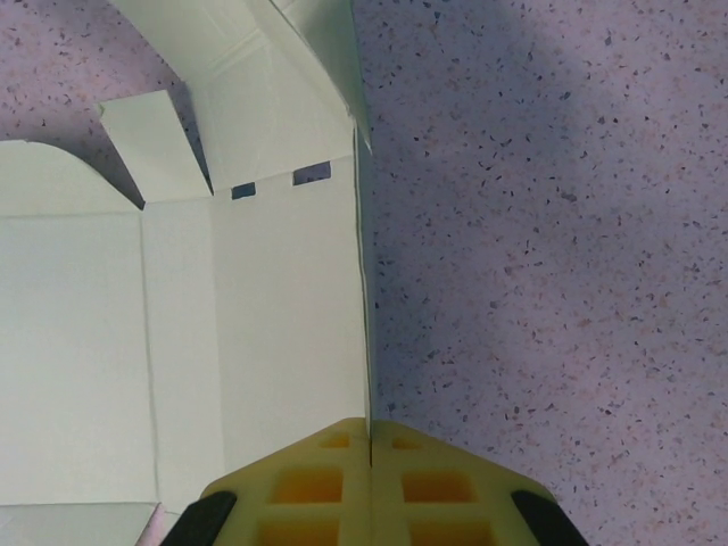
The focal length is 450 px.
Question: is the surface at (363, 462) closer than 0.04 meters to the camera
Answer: No.

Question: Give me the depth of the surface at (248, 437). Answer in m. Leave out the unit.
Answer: 0.188

